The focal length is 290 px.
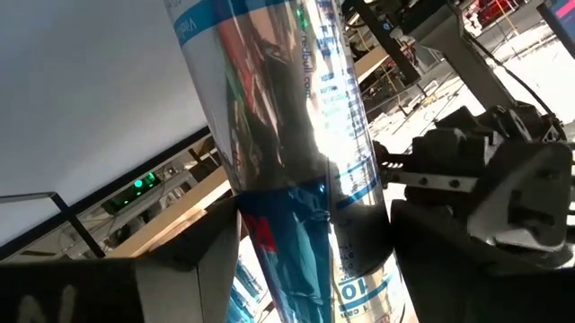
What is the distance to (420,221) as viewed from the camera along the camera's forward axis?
8.4cm

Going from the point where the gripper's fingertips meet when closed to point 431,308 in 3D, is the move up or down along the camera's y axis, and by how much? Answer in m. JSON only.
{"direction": "down", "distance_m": 0.021}

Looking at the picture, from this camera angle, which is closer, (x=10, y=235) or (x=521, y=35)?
(x=10, y=235)

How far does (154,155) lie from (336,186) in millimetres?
579

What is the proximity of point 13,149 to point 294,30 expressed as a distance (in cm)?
32.4

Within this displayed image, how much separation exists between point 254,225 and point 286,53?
5.3 cm

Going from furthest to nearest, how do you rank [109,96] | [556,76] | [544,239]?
[556,76], [109,96], [544,239]

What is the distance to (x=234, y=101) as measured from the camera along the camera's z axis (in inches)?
3.26

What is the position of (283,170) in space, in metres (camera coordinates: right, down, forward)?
(-0.002, 0.002, 0.084)

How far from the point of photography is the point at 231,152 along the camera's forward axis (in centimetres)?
8.9

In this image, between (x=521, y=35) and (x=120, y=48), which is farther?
(x=521, y=35)

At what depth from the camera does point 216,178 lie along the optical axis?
23.1 cm

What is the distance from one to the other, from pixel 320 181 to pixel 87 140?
0.37 meters

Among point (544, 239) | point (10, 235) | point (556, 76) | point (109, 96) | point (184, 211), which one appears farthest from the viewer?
point (556, 76)

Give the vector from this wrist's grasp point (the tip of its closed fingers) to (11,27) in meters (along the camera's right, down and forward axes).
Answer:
(-0.176, -0.099, 0.062)

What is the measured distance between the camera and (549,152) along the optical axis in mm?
177

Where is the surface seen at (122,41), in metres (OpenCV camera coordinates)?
(-0.144, -0.105, 0.247)

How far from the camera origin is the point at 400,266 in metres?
0.10

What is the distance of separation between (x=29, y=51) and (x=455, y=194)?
1.039 feet

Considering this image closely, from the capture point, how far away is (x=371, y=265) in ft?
0.30

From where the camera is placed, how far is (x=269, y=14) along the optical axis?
0.246 ft

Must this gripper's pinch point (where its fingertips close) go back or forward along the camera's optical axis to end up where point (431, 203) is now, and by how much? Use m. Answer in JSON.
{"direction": "forward", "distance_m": 0.120}

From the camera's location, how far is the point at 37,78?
217mm

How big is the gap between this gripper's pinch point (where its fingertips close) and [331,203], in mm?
25

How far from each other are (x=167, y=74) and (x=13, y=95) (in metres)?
0.16

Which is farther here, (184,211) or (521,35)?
(521,35)

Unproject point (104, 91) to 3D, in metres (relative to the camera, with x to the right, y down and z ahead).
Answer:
(-0.186, -0.073, 0.289)
